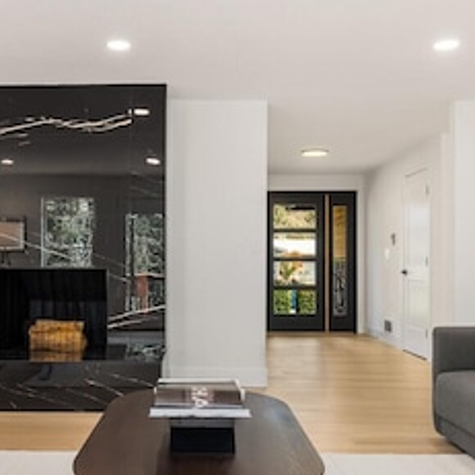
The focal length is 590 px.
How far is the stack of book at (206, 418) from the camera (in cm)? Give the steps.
Endpoints: (149, 415), (250, 415)
True size ≈ 34.1 cm
Size in the image = 250 − 149 = 101 px
Distance = focal length × true size ÷ size in the image = 590 × 34.1 ÷ 101 = 199.2 cm
